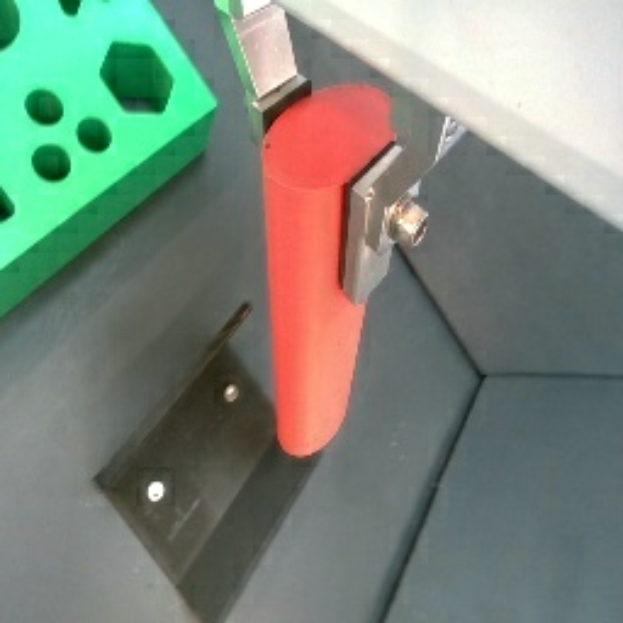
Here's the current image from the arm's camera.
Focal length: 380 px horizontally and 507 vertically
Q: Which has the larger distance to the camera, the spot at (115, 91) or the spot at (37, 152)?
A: It's the spot at (115, 91).
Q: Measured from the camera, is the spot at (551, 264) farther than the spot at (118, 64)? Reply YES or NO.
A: YES
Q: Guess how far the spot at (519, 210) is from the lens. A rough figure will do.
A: About 393 millimeters.
